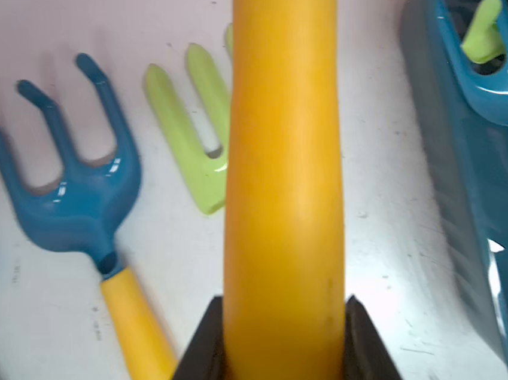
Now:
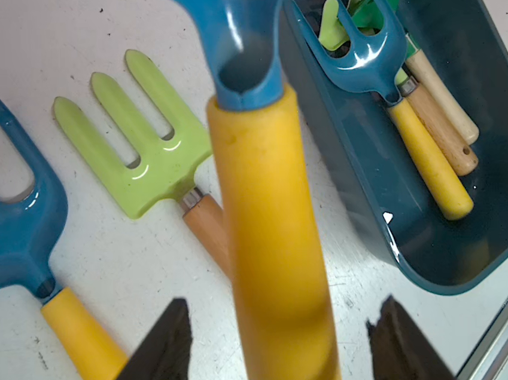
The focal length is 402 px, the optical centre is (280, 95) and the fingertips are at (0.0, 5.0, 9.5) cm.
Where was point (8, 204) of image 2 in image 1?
[89, 165]
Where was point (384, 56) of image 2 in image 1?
out of view
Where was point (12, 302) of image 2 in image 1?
[78, 266]
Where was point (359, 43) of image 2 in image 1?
out of view
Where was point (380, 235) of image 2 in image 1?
[490, 307]
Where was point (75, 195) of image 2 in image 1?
[151, 172]
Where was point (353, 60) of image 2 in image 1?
[506, 82]
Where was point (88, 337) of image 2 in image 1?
[139, 326]
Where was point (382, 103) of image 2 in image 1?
out of view
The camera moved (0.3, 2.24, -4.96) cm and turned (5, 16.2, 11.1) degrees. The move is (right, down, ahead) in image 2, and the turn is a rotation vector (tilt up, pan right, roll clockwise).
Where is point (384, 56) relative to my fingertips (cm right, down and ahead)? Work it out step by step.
Match in image 1: out of view, so can't triangulate
Depth by eye ≈ 31.4 cm
Right of the camera = (x - centre x) · depth / focal length = (384 - 280) · 31.4 / 402 = 8.1 cm
Down from the camera = (y - centre y) · depth / focal length = (56 - 95) · 31.4 / 402 = -3.0 cm
Offset = (right, down, depth) - fingertips = (8.1, -3.0, 31.4) - (0.0, 5.0, 9.5) = (8.1, -8.0, 21.9) cm
Between the fingers? no
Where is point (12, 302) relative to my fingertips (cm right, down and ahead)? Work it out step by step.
Match in image 1: (78, 266)
Lens distortion: small
With the camera's turn undone = (78, 266) rotated by (-5, -16.2, -11.1) degrees = (-54, 410)
Disparity in y = 410 - 302 = 108 px
Pixels from centre = 410 - 95 = 315 px
Depth = (focal length · move down - pixels from centre · move ahead) / disparity = (402 · 2.24 - 315 · (-4.96)) / 108 = (900.48 - (-1562.4)) / 108 = 2462.88 / 108 = 22.8 cm
Right of the camera ≈ -15.3 cm
Down from the camera ≈ 11.0 cm
Offset = (right, down, depth) - fingertips = (-15.3, 11.0, 22.8) - (0.0, 5.0, 9.5) = (-15.3, 6.0, 13.3) cm
Between the fingers? no
